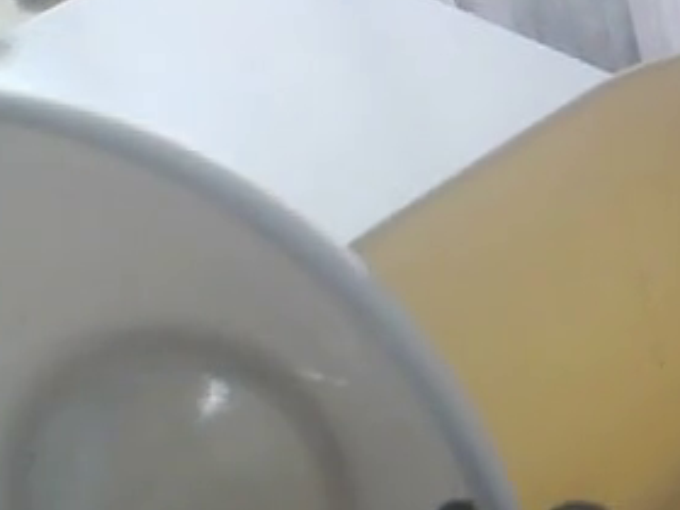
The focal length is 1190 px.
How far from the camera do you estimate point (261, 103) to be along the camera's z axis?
26.34 inches

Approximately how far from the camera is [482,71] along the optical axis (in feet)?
2.018

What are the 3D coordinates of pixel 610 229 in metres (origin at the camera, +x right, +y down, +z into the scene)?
(0.076, -0.007, 0.330)

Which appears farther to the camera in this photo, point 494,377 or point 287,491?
point 494,377

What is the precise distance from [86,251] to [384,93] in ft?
1.602

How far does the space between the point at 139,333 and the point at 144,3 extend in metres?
0.698

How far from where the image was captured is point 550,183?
0.315 metres

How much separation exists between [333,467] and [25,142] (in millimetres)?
56

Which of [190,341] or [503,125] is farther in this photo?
[503,125]

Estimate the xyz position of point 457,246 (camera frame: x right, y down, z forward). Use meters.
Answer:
(0.030, -0.002, 0.307)

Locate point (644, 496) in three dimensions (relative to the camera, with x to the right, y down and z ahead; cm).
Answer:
(9.6, 7.6, 36.8)

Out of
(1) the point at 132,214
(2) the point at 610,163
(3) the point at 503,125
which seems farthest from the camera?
(3) the point at 503,125

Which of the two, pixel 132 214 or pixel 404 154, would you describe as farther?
pixel 404 154

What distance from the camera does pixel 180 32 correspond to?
77.2 cm

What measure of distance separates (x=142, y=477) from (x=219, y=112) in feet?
1.708

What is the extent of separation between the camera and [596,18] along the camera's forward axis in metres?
0.662

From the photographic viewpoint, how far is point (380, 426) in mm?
149

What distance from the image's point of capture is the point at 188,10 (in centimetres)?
79.4

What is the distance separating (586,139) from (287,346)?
18.2cm

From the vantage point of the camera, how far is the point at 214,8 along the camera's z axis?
2.570 ft

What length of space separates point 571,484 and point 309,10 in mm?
446

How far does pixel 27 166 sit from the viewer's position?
14.6 centimetres

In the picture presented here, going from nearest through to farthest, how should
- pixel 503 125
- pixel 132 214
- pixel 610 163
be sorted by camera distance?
1. pixel 132 214
2. pixel 610 163
3. pixel 503 125
